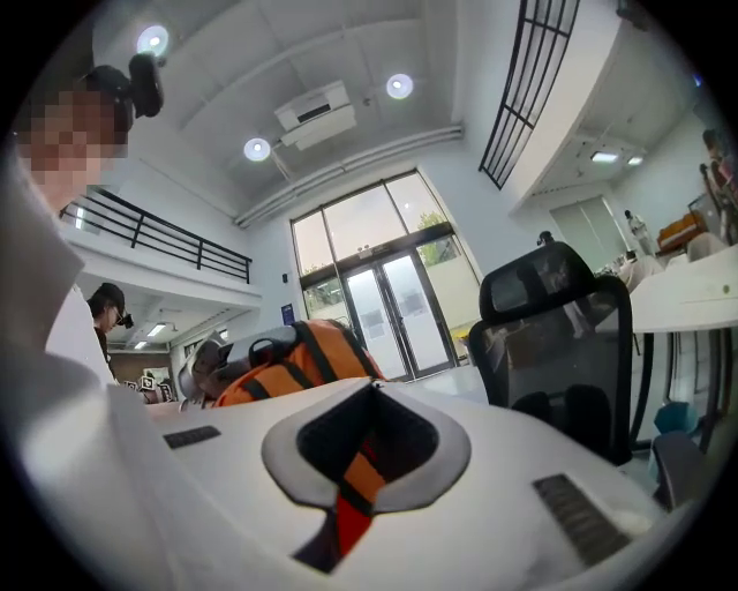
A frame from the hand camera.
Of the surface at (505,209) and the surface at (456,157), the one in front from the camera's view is the surface at (505,209).
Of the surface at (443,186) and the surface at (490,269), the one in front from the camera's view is the surface at (490,269).
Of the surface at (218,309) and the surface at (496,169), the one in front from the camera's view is the surface at (496,169).
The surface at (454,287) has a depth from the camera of 3.17 metres.
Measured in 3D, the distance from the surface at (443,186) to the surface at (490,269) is 2.03 metres.
